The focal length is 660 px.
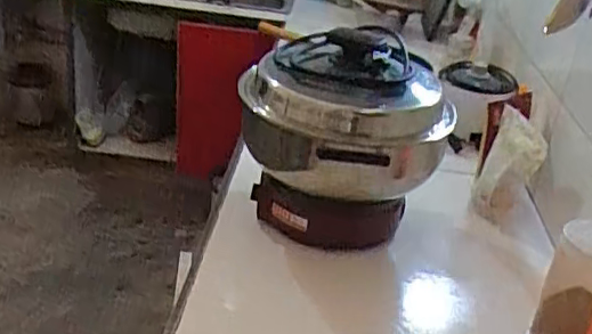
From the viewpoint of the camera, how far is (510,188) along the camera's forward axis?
1130 mm

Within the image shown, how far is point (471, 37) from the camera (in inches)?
62.27

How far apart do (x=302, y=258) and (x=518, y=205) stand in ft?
1.286

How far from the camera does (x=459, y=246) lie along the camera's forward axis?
3.940 ft

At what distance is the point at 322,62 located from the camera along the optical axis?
92.1cm

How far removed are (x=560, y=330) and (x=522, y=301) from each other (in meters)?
0.295

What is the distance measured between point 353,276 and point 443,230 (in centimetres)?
26.9

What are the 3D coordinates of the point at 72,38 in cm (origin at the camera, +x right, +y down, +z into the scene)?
(-71.3, -41.1, 210.5)

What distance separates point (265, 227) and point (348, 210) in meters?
0.183

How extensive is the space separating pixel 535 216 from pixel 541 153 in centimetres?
12.9

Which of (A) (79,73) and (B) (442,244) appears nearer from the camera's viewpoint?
(B) (442,244)

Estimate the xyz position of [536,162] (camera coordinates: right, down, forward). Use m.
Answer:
(0.392, -0.007, 1.069)

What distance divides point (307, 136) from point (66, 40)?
1488 mm

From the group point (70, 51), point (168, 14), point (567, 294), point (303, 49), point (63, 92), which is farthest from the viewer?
point (63, 92)

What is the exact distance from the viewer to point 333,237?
3.543ft

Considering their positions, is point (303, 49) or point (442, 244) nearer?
point (303, 49)

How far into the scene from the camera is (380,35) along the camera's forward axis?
3.053 feet

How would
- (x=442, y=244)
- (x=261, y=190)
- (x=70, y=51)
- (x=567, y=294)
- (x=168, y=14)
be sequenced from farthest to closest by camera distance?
1. (x=70, y=51)
2. (x=168, y=14)
3. (x=442, y=244)
4. (x=261, y=190)
5. (x=567, y=294)

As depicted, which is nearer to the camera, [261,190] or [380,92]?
[380,92]

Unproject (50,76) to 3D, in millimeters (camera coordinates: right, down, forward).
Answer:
(-845, -311, 2274)

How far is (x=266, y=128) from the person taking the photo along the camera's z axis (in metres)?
0.952

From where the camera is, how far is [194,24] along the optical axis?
162.3 centimetres

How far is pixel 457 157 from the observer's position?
138.4cm
